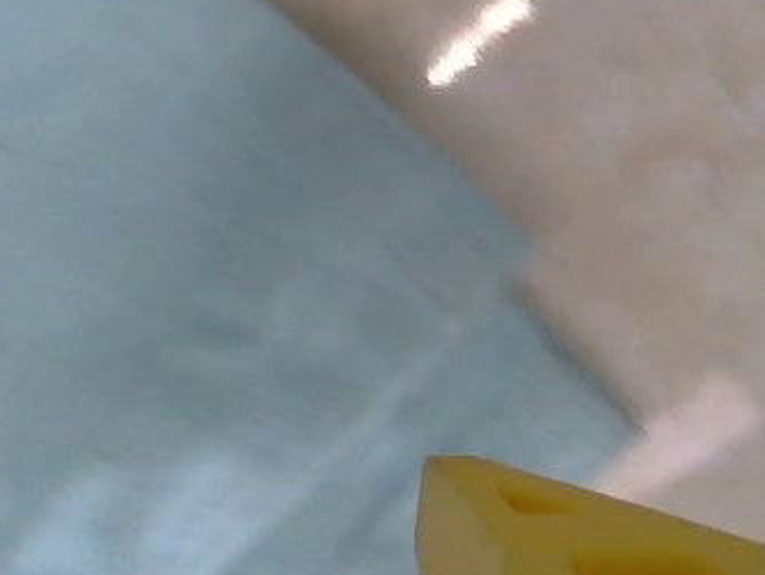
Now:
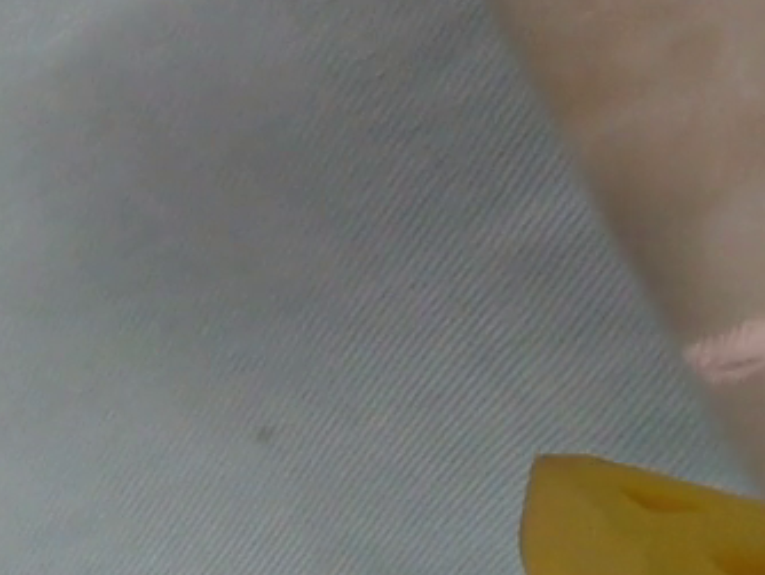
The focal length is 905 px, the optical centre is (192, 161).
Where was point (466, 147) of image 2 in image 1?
[267, 89]
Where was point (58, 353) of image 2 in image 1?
[13, 300]
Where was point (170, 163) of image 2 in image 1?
[76, 138]
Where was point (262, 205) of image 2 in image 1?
[141, 155]
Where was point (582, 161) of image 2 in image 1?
[343, 84]
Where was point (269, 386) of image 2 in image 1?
[167, 292]
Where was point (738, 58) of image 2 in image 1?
[420, 0]
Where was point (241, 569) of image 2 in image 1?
[171, 452]
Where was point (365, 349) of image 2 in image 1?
[229, 248]
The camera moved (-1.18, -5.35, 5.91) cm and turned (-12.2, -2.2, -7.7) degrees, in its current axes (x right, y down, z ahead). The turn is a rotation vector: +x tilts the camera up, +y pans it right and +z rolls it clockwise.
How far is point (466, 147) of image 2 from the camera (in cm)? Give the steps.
Match in image 1: (267, 89)
Lens distortion: small
Corrected for the turn = (267, 89) rotated by (12.2, 2.2, 7.7) degrees = (329, -98)
Parallax in y = -98 - 147 = -245 px
Pixels from centre = -98 - 161 = -259 px
Depth = (focal length * move down - pixels from centre * move ahead) / parallax = (905 * (-5.35) - (-259) * 5.91) / (-245) = (-4841.75 - (-1530.69)) / (-245) = -3311.06 / (-245) = 13.5 cm
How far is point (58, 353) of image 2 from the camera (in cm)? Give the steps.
Match in image 1: (13, 300)
Lens distortion: small
Corrected for the turn = (13, 300) rotated by (12.2, 2.2, 7.7) degrees = (46, 84)
Parallax in y = 84 - 353 = -269 px
Pixels from centre = 84 - 161 = -77 px
Depth = (focal length * move down - pixels from centre * move ahead) / parallax = (905 * (-5.35) - (-77) * 5.91) / (-269) = (-4841.75 - (-455.07)) / (-269) = -4386.68 / (-269) = 16.3 cm
